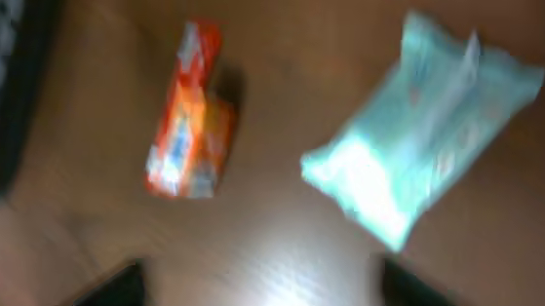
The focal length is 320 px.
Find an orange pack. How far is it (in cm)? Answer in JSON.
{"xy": [192, 140], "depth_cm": 23.1}
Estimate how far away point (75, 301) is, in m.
0.34
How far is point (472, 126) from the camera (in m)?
0.18
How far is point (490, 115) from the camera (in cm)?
18.0
